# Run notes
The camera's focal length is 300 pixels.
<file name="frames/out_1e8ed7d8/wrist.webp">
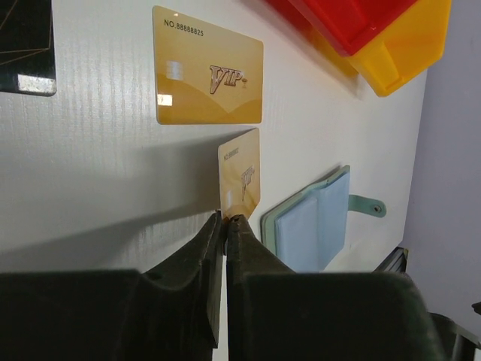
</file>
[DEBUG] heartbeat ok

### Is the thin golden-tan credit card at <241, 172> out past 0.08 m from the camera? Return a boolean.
true

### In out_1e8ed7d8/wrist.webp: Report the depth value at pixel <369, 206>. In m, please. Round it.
0.33 m

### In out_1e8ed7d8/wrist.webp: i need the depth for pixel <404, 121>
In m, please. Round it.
0.56 m

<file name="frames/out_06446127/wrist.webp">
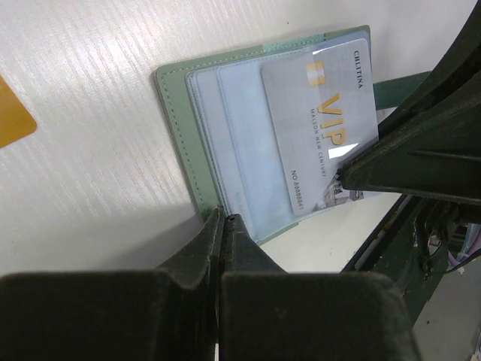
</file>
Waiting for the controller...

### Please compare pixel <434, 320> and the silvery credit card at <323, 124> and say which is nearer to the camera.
the silvery credit card at <323, 124>

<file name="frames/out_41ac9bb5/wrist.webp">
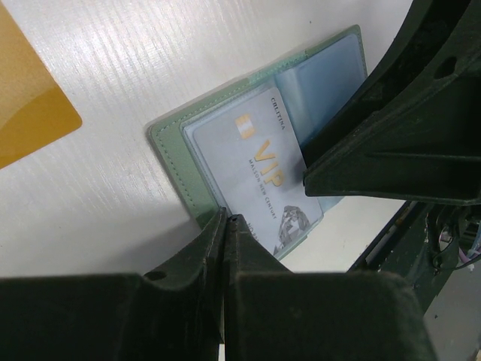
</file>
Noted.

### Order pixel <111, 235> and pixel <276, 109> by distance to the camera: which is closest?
pixel <111, 235>

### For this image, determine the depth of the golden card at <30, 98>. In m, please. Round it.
0.10 m

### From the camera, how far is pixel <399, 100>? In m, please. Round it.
0.13 m

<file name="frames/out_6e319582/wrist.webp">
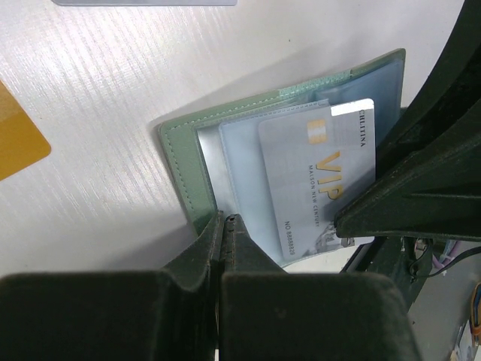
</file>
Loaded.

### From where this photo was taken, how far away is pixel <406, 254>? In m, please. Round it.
0.33 m

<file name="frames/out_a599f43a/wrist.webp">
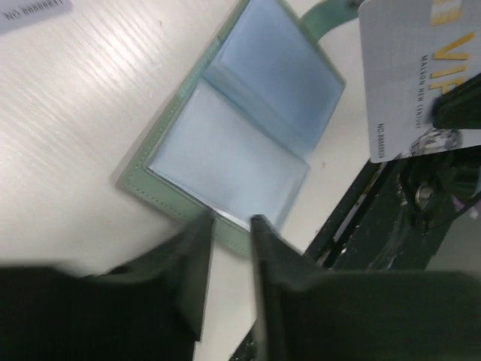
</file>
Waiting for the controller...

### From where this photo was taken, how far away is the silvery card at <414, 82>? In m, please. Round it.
0.11 m

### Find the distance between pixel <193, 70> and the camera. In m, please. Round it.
0.16 m

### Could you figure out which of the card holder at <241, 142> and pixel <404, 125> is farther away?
the card holder at <241, 142>

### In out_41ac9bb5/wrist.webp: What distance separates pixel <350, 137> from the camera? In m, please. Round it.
0.14 m

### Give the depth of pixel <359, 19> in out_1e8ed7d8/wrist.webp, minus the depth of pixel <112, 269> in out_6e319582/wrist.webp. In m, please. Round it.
0.08 m

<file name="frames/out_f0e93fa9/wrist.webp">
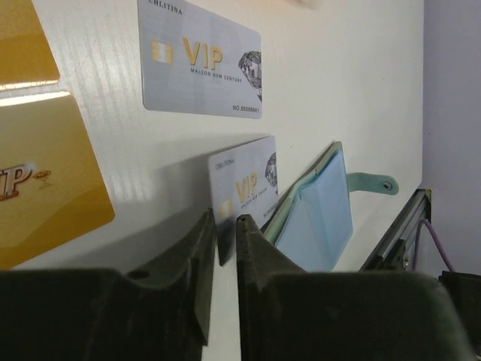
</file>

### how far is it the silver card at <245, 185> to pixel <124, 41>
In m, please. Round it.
0.09 m

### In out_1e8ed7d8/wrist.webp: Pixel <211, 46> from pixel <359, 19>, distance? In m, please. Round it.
0.12 m

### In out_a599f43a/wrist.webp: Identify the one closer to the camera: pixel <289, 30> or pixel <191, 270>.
pixel <191, 270>

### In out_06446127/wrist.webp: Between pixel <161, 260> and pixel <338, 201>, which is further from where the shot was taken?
pixel <338, 201>

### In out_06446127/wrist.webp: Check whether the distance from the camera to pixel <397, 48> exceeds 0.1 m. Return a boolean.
true

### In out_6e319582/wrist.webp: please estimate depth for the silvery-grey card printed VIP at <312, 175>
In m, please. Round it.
0.14 m

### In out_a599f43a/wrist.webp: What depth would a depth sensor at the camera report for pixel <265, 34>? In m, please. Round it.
0.18 m

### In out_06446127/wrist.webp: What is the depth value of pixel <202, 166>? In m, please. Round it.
0.14 m

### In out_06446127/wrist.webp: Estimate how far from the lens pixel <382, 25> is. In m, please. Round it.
0.23 m

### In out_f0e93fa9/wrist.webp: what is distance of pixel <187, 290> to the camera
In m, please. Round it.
0.07 m

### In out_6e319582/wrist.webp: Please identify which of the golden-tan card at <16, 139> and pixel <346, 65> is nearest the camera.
the golden-tan card at <16, 139>

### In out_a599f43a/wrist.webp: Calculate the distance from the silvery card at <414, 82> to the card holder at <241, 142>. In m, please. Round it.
0.09 m

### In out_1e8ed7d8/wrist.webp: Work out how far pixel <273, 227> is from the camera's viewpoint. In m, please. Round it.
0.23 m

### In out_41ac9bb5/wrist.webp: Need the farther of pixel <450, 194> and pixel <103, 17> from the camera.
pixel <450, 194>

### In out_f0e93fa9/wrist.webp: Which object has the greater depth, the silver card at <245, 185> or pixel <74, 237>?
the silver card at <245, 185>

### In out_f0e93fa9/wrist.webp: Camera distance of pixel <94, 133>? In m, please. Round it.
0.12 m

